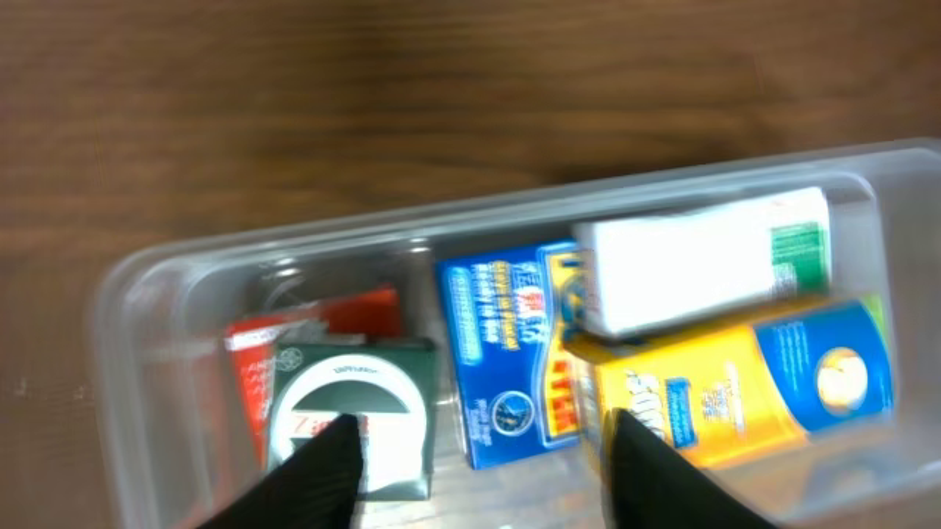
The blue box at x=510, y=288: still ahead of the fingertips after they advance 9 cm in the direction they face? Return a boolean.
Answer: true
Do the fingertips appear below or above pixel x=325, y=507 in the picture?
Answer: above
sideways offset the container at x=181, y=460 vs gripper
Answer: left 14 cm
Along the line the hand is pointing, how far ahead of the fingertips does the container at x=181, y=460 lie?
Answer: 9 cm
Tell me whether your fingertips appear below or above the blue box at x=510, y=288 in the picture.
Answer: below
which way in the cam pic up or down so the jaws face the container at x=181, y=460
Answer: down
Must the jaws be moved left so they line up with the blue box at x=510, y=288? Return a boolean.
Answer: false
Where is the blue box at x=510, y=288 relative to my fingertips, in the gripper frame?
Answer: right 2 cm / down 3 cm / forward 12 cm
